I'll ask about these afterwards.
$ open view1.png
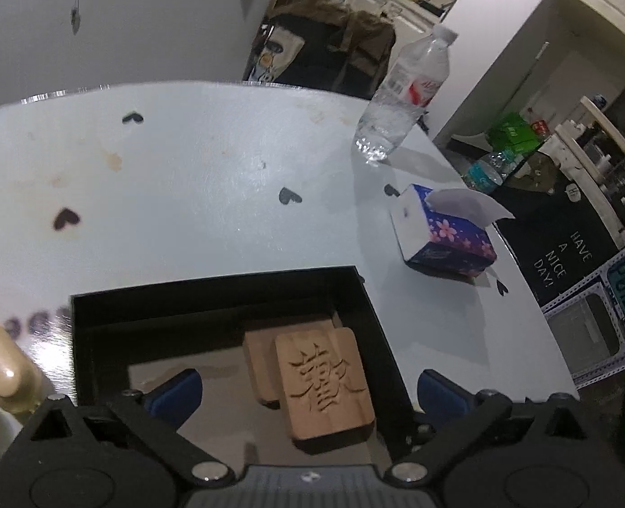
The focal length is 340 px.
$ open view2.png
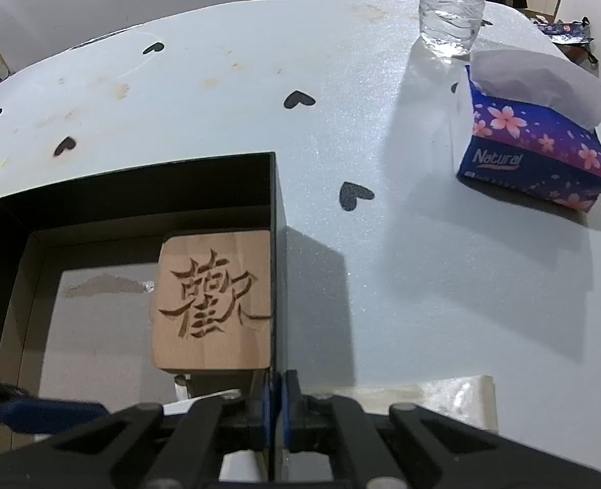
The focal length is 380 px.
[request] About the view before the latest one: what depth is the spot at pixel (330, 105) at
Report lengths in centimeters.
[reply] Around 54.1 centimetres.
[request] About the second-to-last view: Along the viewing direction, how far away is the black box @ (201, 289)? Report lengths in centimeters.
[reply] Around 20.5 centimetres.
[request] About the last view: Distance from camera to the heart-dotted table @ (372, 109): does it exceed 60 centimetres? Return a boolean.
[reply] False
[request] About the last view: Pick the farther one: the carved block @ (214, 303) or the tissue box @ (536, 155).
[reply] The tissue box.
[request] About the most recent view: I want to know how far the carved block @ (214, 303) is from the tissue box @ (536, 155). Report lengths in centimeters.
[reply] Around 22.6 centimetres.
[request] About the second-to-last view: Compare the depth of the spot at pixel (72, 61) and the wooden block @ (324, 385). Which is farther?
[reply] The spot at pixel (72, 61).
